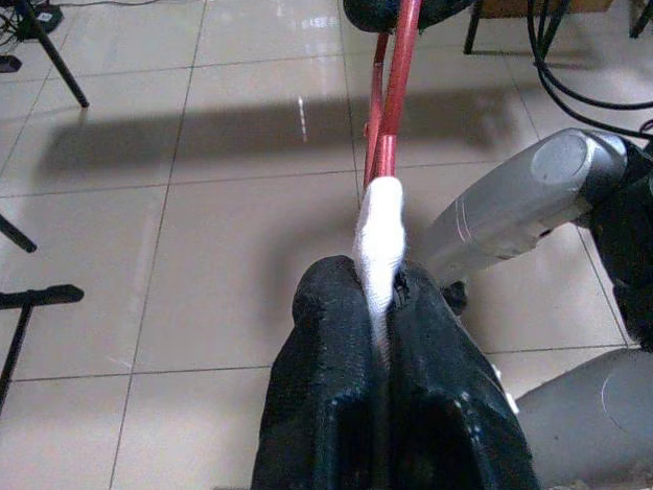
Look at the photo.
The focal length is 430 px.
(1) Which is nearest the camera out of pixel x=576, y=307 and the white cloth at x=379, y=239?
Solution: The white cloth at x=379, y=239.
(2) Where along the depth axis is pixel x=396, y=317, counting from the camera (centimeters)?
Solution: 7.2cm.
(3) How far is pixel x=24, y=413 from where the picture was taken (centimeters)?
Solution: 92.8cm.
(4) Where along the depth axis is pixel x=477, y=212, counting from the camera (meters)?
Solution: 0.473m.
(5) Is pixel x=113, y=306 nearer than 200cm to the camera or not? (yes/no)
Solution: Yes.
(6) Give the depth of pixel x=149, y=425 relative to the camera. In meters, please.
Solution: 0.899m.
